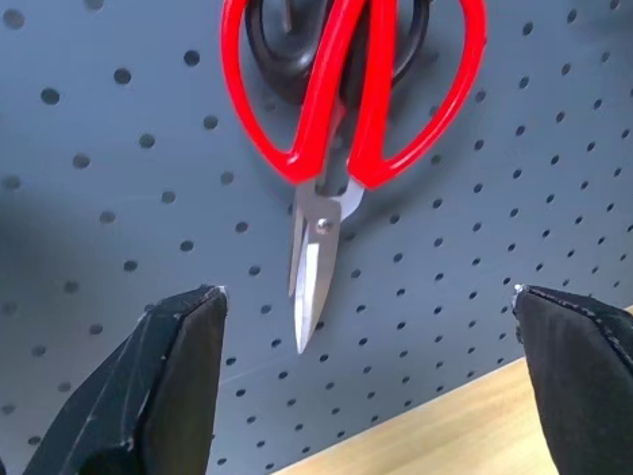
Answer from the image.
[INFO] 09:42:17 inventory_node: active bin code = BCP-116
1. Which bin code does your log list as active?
The active bin code in the log is BCP-116.
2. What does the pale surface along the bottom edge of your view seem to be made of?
Light-coloured wood
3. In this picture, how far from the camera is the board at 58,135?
19 cm
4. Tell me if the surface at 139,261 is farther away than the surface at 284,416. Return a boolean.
false
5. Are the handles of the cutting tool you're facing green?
No, they're red.
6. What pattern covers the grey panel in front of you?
Rows of small round holes
